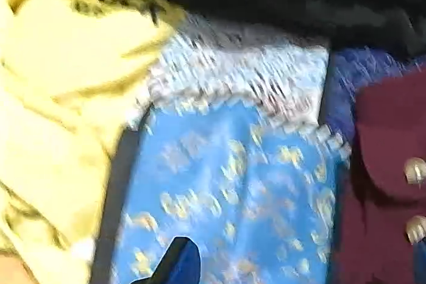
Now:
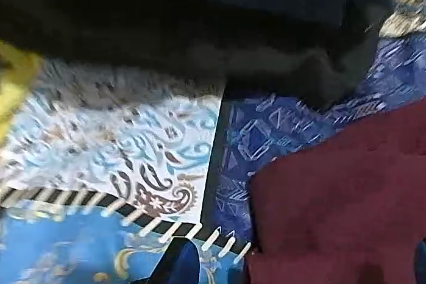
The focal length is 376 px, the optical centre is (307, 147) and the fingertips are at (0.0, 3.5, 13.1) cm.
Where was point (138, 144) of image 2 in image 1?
[267, 68]
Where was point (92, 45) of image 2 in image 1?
[228, 2]
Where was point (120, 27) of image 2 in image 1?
out of view
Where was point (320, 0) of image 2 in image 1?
out of view
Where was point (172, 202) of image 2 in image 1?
[294, 107]
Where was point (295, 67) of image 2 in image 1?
[383, 22]
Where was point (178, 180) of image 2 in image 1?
[299, 95]
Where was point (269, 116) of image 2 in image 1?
[366, 62]
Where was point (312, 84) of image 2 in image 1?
[398, 36]
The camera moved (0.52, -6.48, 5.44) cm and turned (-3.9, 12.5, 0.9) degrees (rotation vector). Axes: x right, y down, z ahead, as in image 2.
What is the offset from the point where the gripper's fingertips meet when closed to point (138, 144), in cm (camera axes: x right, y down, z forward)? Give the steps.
In image 1: (267, 68)
Lens distortion: large, but it has little effect on this depth
With the camera's turn undone = (267, 68) rotated by (3.9, -12.5, -0.9) degrees = (178, 37)
Shift in y = 37 - 144 = -107 px
Pixels from centre = 37 - 147 = -110 px
Depth = (focal length × move down - pixels from centre × move ahead) / shift = (376 × (-6.48) - (-110) × 5.44) / (-107) = (-2436.48 - (-598.4)) / (-107) = -1838.08 / (-107) = 17.2 cm
Right of the camera ≈ -8.3 cm
Down from the camera ≈ -0.2 cm
From the fingertips = (right, down, depth) - fingertips = (-8.3, -0.2, 17.2) - (0.0, 3.5, 13.1) = (-8.3, -3.7, 4.1) cm
Between the fingers? no
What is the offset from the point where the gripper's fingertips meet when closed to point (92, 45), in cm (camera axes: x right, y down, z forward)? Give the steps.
In image 1: (228, 2)
Lens distortion: large, but it has little effect on this depth
With the camera's turn undone = (228, 2) rotated by (3.9, -12.5, -0.9) degrees = (130, -39)
Shift in y = -39 - 45 = -84 px
Pixels from centre = -39 - 147 = -186 px
Depth = (focal length × move down - pixels from centre × move ahead) / shift = (376 × (-6.48) - (-186) × 5.44) / (-84) = (-2436.48 - (-1011.84)) / (-84) = -1424.64 / (-84) = 17.0 cm
Right of the camera ≈ -11.4 cm
Down from the camera ≈ -5.4 cm
From the fingertips = (right, down, depth) - fingertips = (-11.4, -5.4, 17.0) - (0.0, 3.5, 13.1) = (-11.4, -8.9, 3.9) cm
Between the fingers? no
